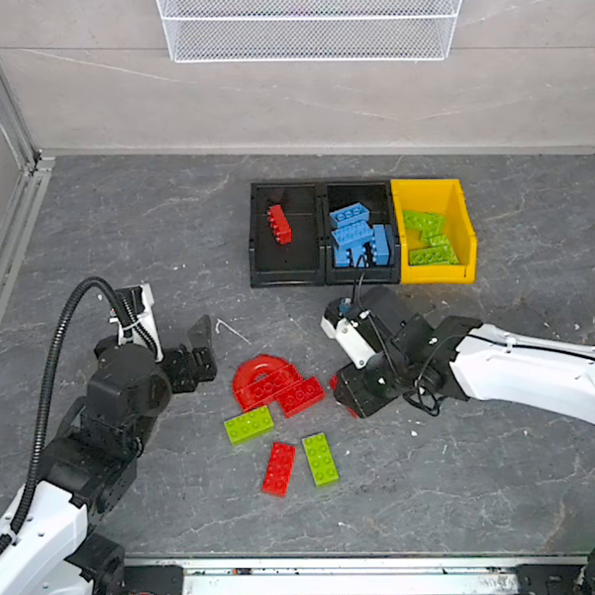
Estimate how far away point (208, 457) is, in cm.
86.1
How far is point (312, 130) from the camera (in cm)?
123.5
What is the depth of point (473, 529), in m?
0.808
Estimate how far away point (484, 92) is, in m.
1.162
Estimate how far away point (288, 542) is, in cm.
79.7
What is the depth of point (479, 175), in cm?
120.3
